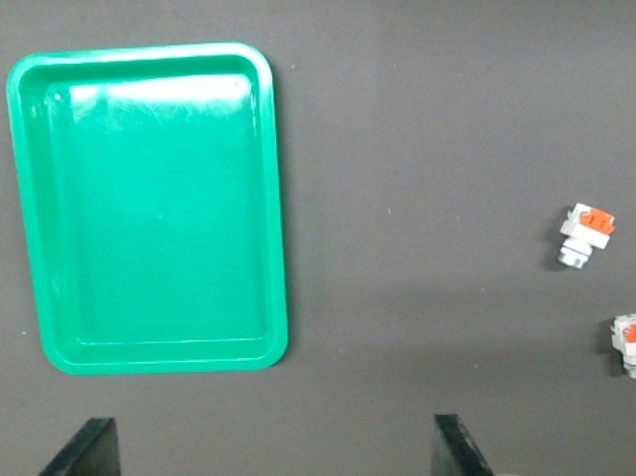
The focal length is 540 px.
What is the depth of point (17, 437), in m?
0.63
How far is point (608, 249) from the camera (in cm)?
56.4
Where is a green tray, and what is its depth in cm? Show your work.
Pixel: (145, 146)
Opposite edges: (137, 49), (156, 370)
Apparent size = √((156 - 137)² + (370 - 49)²) = 322 px
True size ≈ 32.9 cm
Distance from the camera = focal length × true size / apparent size = 540 × 32.9 / 322 = 55.2 cm
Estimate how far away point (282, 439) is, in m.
0.61
